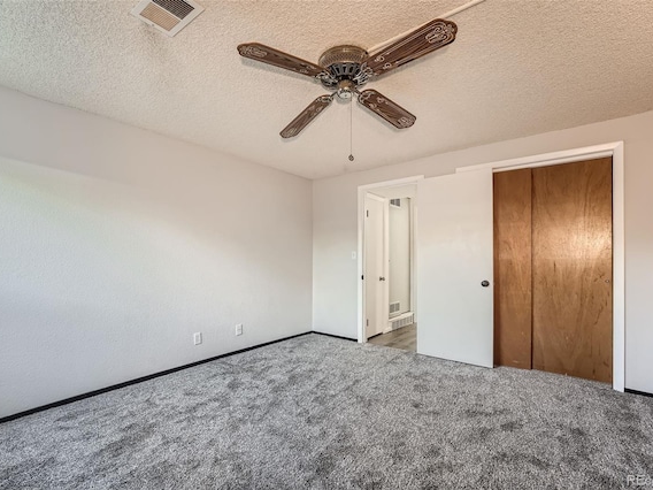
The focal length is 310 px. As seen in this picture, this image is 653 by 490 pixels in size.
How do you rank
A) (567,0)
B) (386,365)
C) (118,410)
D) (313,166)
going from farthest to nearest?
(313,166)
(386,365)
(118,410)
(567,0)

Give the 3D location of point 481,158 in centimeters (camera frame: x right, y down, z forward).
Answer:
(170, -95, 335)

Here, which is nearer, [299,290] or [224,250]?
[224,250]

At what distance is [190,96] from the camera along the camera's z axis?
237 cm

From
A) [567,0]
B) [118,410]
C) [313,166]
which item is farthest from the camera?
[313,166]

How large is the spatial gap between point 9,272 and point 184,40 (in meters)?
2.10

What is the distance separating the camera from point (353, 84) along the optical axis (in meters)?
1.75

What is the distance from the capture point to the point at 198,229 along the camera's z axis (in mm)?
3435

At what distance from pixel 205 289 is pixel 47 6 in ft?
8.36

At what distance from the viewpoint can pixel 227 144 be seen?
3.40m

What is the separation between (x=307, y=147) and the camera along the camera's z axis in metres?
3.42

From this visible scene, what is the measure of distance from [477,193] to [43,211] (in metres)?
3.96

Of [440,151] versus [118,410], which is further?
[440,151]

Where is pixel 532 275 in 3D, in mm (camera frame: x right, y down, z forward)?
(2129, 314, 3124)

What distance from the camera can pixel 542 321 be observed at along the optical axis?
3065 mm

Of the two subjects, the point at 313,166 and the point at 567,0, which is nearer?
the point at 567,0

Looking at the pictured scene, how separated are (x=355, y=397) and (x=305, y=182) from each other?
10.5 ft

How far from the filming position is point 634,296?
2570 millimetres

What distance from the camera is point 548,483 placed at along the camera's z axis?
1573 mm

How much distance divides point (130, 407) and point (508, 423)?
111 inches

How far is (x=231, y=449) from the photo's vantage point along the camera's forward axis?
190 cm

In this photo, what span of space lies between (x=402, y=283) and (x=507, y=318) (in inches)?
94.4

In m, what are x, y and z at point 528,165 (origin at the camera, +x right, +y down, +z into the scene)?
(2.07, -0.82, 3.10)
